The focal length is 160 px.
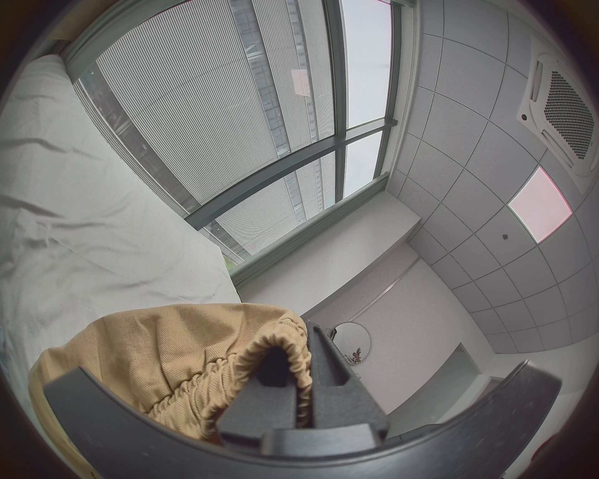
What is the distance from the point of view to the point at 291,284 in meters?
2.071

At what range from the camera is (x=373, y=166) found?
2.211 metres

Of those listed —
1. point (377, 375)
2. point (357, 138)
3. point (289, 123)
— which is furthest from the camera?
point (377, 375)

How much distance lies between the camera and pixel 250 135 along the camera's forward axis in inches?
42.54

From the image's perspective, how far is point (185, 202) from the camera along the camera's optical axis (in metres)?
1.144

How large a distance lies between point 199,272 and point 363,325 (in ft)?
8.198

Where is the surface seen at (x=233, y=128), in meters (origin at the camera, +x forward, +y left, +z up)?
(0.967, 0.478, 0.807)

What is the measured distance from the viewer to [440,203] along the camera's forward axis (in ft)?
5.785

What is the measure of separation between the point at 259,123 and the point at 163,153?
727 millimetres

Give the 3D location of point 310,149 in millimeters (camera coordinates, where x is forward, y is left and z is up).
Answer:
(1428, -104, 870)

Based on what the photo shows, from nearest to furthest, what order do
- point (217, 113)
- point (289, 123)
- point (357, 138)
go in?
point (217, 113), point (289, 123), point (357, 138)

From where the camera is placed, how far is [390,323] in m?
2.262

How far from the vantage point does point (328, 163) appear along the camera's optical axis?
171.1cm

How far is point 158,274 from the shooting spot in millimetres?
522

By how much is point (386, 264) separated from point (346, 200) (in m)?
1.457

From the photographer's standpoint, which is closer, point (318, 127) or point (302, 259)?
point (318, 127)

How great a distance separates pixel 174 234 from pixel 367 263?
212.2cm

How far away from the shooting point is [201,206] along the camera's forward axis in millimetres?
1260

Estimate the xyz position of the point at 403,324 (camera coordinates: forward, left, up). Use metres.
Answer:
(2.215, -1.739, -1.410)

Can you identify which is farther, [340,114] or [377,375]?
[377,375]

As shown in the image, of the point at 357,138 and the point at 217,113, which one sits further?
the point at 357,138

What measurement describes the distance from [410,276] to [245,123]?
127.66 inches

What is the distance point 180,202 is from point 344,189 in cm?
202.3
